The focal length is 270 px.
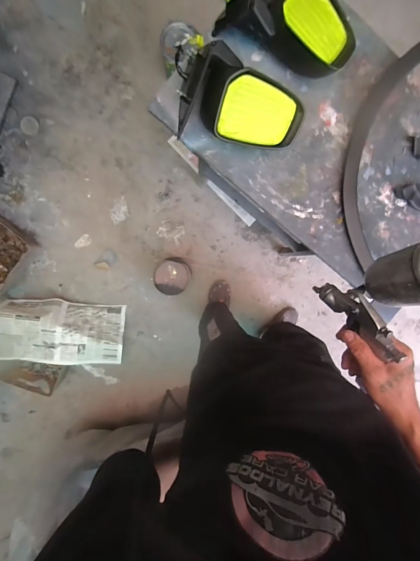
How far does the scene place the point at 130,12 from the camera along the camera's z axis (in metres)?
1.153

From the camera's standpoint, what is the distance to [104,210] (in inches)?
50.02

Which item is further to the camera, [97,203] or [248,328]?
[248,328]

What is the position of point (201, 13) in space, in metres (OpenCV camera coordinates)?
(-0.041, -1.266, 1.263)

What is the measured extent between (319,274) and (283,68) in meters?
0.908

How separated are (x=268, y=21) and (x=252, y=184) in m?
0.344

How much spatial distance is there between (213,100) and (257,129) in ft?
0.436

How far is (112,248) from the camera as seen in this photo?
128.2 cm

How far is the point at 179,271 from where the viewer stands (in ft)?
3.763

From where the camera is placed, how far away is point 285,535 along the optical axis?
0.574ft

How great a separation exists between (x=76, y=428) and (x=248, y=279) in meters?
1.176

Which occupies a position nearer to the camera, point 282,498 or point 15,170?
point 282,498

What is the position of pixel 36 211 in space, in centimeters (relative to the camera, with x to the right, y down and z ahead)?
(-80.2, -31.8, 122.9)

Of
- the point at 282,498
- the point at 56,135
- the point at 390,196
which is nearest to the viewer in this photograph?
the point at 282,498

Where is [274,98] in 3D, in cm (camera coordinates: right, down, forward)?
(14.8, -41.4, 60.6)

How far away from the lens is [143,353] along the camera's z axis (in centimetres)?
138.1

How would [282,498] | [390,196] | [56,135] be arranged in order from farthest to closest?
[56,135]
[390,196]
[282,498]

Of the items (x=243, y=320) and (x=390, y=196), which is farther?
(x=243, y=320)

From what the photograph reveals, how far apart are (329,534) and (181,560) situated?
99 mm

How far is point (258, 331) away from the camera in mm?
1392

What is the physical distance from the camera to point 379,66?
71.6 cm

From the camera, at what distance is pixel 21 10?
1120 mm

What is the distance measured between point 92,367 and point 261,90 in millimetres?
1324
